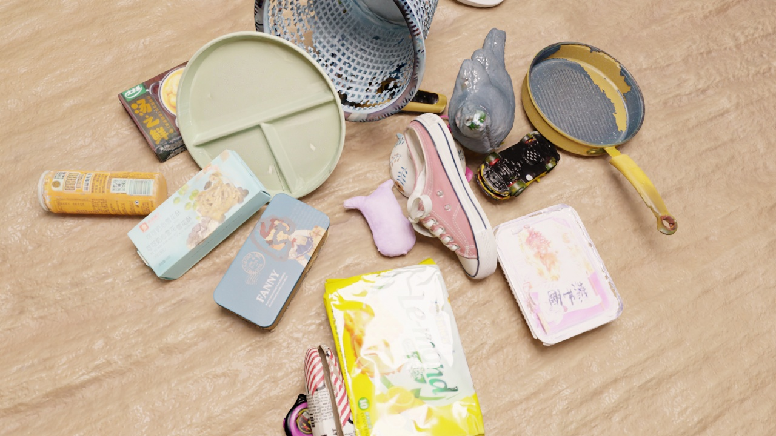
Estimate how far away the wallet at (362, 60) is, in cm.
86.5
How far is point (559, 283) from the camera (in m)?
0.740
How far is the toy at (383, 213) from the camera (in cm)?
77.8
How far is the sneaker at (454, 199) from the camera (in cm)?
73.0
